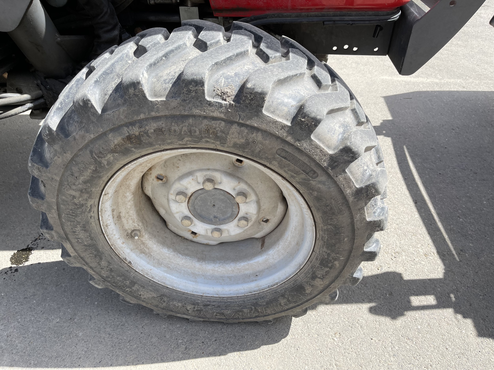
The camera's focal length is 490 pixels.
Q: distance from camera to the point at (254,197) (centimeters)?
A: Close to 121.0 cm.
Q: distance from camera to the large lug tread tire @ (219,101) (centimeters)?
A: Close to 95.4 cm.
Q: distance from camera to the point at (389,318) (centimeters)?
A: Close to 140.6 cm.
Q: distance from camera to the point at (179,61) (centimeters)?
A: Close to 99.9 cm.
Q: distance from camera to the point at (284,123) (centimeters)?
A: Close to 96.0 cm.
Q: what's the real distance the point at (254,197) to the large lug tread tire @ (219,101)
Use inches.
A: About 12.9 in apart.
